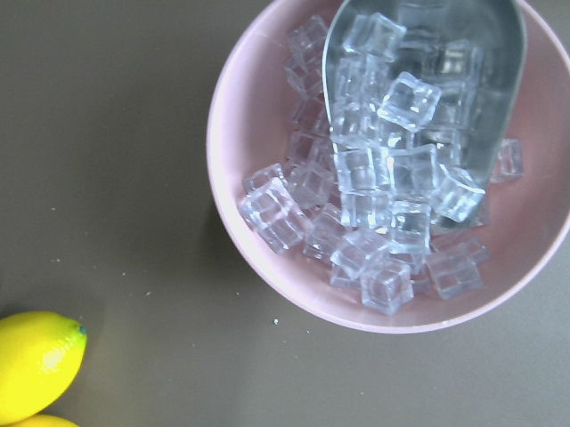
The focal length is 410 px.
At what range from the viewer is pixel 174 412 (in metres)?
0.311

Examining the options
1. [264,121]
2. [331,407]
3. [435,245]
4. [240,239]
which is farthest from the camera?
[331,407]

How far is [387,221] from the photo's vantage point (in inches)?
8.91

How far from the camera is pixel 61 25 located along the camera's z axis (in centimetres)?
31.8

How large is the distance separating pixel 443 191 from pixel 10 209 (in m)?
0.311

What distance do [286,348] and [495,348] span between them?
0.157m

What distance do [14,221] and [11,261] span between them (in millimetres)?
30

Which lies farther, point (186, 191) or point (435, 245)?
point (186, 191)

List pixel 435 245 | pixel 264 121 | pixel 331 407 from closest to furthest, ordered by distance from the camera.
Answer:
pixel 435 245, pixel 264 121, pixel 331 407

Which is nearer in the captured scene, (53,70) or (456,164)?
(456,164)

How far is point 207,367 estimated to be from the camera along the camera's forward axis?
31.1cm

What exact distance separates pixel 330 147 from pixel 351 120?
21mm

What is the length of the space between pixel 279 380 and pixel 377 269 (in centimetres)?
13.5

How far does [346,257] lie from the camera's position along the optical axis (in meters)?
0.238

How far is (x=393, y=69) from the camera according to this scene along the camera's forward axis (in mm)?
227

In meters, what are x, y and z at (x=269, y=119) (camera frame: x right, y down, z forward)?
(-0.011, -0.063, 0.280)

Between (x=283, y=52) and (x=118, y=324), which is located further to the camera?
(x=118, y=324)

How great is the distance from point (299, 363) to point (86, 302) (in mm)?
168

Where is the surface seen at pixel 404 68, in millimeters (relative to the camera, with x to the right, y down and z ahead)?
(66, -80, 228)

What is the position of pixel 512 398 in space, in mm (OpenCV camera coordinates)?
(170, 141, 308)

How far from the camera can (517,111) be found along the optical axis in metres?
0.253

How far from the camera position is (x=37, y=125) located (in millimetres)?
317

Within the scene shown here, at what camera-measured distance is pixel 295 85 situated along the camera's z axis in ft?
0.900
